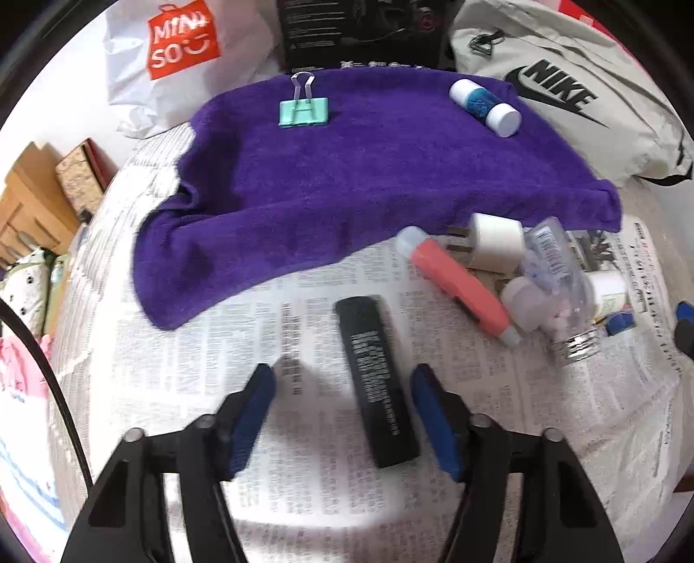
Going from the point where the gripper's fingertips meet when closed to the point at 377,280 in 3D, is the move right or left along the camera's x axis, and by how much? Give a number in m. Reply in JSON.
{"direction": "right", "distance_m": 0.019}

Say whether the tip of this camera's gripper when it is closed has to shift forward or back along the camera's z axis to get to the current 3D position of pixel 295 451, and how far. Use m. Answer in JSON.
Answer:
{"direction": "back", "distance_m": 0.024}

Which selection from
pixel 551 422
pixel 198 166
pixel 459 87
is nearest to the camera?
pixel 551 422

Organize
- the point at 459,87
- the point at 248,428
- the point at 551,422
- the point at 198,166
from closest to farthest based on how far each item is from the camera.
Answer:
the point at 248,428
the point at 551,422
the point at 198,166
the point at 459,87

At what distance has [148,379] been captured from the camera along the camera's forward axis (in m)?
0.121

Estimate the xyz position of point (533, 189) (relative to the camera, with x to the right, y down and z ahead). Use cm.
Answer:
(11.5, -6.8, 12.0)

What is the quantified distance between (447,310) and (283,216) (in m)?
0.096

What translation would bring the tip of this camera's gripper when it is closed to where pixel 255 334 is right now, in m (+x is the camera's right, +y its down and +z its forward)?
(-0.045, -0.017, 0.002)

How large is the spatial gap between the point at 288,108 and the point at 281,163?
0.232 feet

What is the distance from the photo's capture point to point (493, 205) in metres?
0.126

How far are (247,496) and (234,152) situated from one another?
0.793ft

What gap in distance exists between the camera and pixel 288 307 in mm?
138

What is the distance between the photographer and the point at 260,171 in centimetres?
17.6

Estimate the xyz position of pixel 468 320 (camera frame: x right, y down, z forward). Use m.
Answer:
(0.067, 0.011, 0.131)

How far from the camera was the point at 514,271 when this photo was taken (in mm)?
136

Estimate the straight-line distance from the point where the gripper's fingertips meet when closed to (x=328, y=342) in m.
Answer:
0.016

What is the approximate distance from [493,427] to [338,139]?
0.704 feet

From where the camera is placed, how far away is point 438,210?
0.424ft

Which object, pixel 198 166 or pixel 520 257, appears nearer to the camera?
pixel 520 257

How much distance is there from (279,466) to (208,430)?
0.054 m

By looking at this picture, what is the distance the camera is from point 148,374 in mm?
123

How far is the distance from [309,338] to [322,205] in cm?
6.5

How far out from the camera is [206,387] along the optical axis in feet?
0.396

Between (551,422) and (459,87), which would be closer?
(551,422)

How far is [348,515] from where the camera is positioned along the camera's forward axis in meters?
0.091

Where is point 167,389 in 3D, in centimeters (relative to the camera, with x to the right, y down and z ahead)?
(-9.8, 5.0, 11.9)

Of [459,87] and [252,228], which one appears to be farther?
[459,87]
